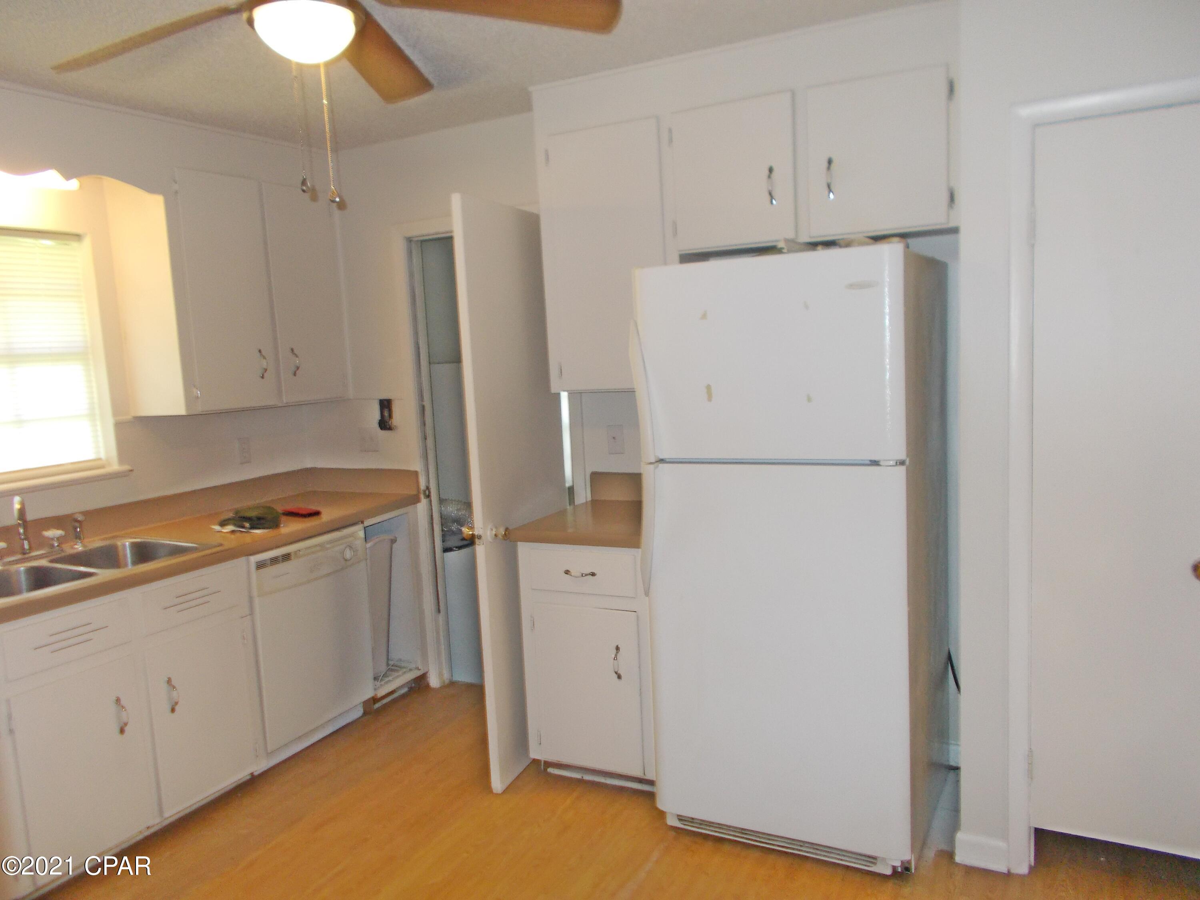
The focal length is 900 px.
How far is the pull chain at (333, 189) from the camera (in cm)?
186.0
